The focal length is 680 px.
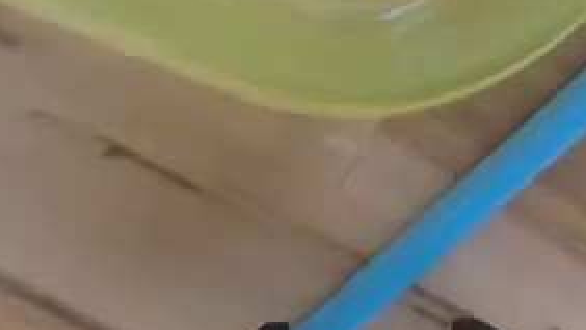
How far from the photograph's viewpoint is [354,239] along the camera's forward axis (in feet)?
0.372

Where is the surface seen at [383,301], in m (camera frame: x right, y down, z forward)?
(0.016, 0.024, 0.114)

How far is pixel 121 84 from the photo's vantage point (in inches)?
4.36

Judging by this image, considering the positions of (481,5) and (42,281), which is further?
(42,281)

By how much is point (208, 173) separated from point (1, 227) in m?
0.040

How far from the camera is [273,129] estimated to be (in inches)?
4.33

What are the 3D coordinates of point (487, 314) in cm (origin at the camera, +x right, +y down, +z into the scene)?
(3.4, 2.6, 11.4)

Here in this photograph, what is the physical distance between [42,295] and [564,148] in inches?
3.73

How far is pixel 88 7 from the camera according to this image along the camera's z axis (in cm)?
10.8

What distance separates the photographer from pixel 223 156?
0.112m

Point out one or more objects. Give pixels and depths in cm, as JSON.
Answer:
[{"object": "blue pencil", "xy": [499, 179], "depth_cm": 10.6}]

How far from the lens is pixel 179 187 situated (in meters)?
0.115

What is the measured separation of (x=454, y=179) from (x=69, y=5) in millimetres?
67

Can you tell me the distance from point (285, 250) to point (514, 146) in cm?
4.1

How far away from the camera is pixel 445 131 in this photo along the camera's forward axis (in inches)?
4.18

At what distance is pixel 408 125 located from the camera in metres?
0.107
